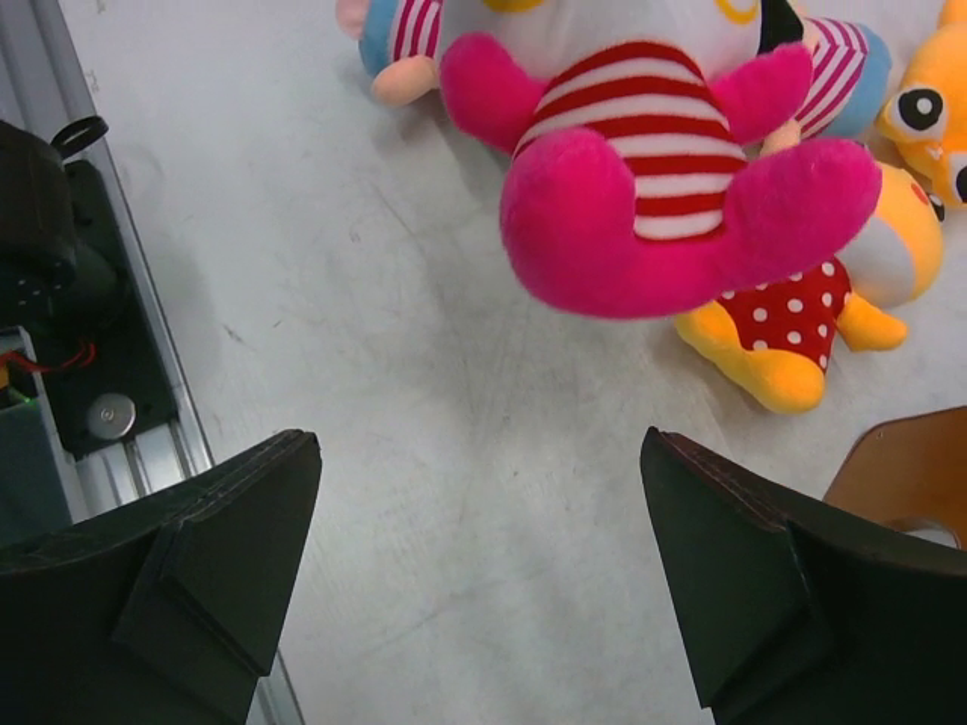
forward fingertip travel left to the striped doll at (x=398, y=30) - 333 mm
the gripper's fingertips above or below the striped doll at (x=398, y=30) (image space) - Below
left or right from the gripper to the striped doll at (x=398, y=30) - Left
